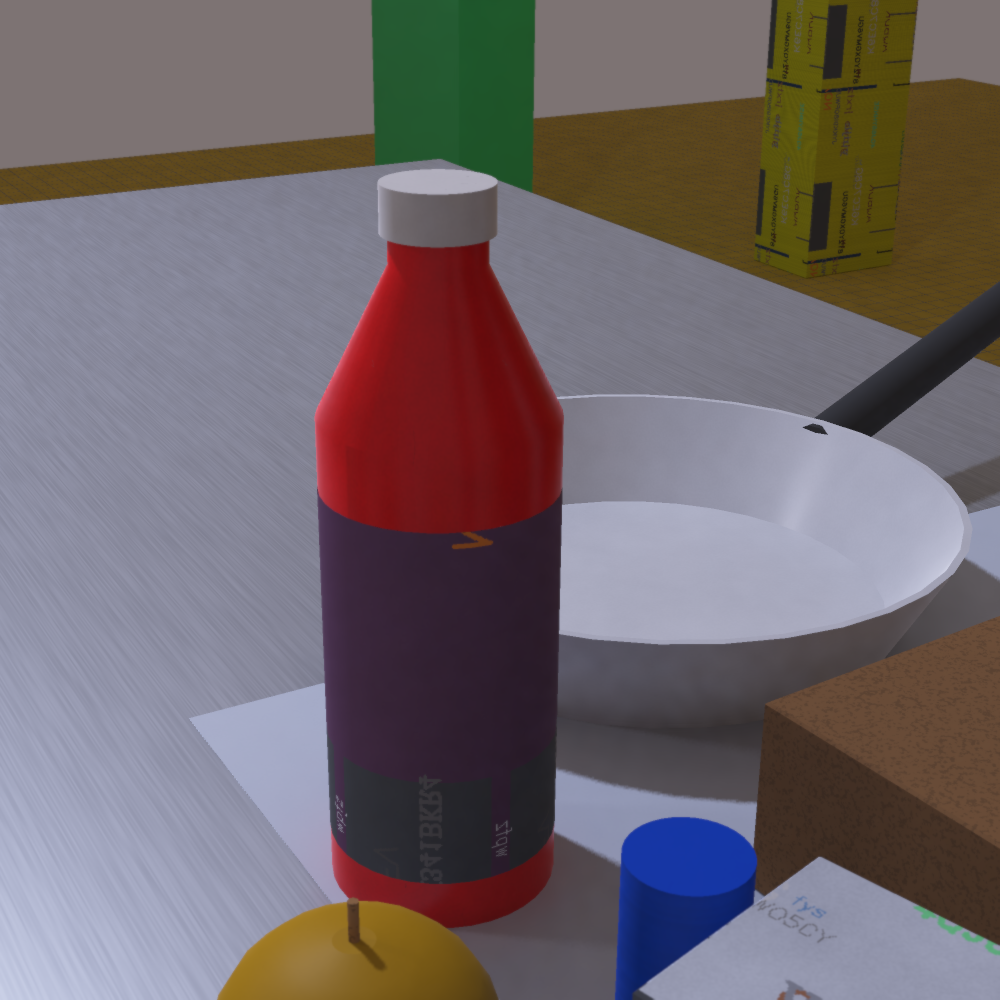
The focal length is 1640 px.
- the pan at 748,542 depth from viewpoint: 27.2 in
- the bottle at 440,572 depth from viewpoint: 16.3 in
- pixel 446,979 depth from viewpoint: 13.9 in
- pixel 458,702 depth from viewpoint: 16.9 in
